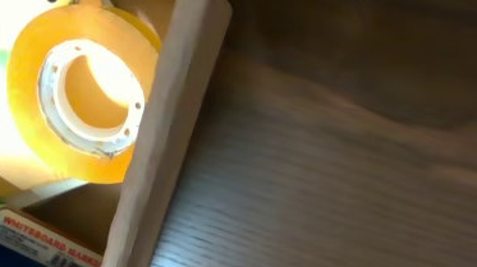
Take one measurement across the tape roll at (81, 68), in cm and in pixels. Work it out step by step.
True span ≈ 6.0 cm
Edge pixels: (53, 170), (98, 7)
Apparent span = sqrt((98 - 53)^2 + (170 - 7)^2) = 169 px
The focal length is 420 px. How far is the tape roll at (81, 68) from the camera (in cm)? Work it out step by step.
Depth = focal length * true span / apparent span = 420 * 6.0 / 169 = 14.9 cm
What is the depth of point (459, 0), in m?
0.14
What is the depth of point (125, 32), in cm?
13.7
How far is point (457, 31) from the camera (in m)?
0.14
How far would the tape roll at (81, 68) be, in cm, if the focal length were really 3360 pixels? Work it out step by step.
Depth = focal length * true span / apparent span = 3360 * 6.0 / 169 = 119.3 cm
